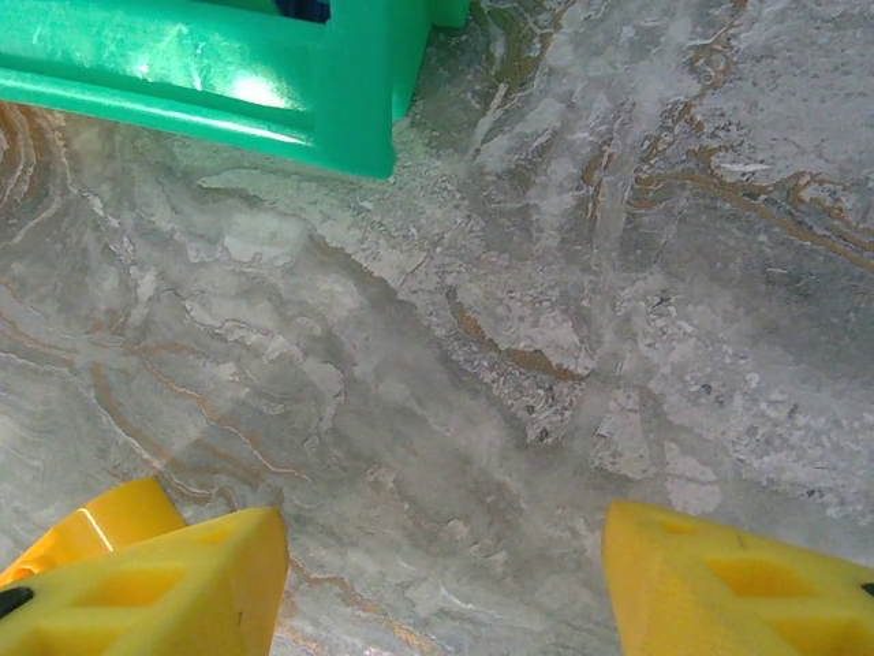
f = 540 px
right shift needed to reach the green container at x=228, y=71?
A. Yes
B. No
B

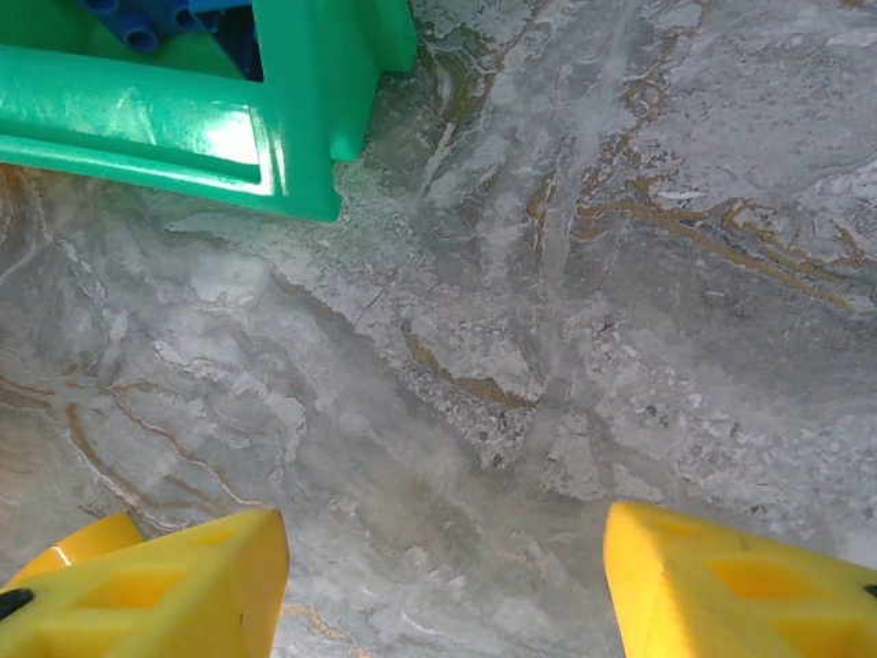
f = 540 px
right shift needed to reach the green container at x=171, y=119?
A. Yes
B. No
B

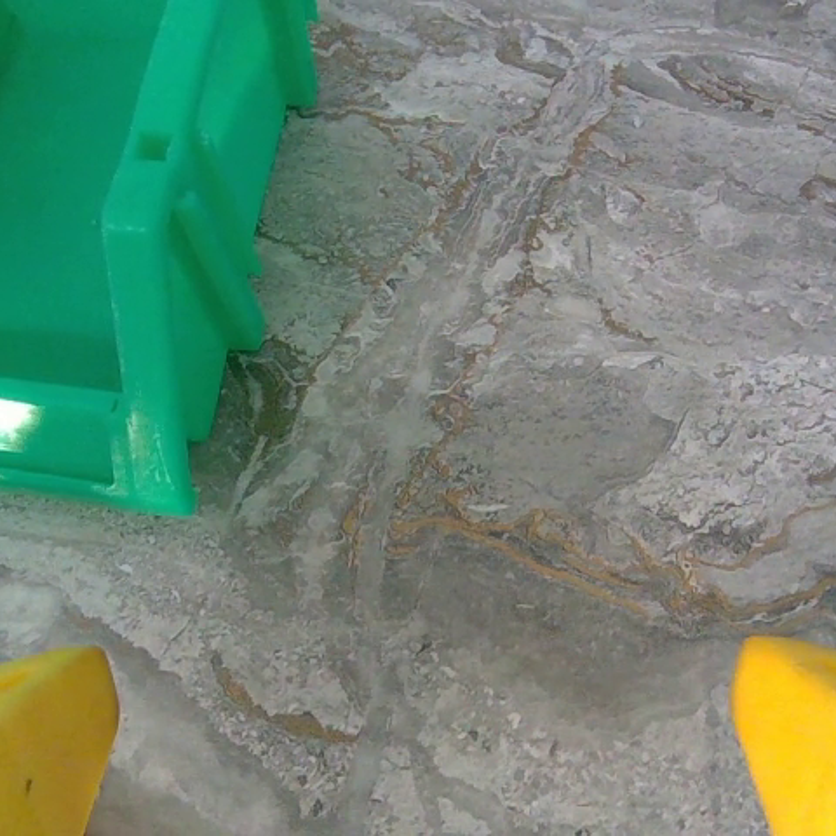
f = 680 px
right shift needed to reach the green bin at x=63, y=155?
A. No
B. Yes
A

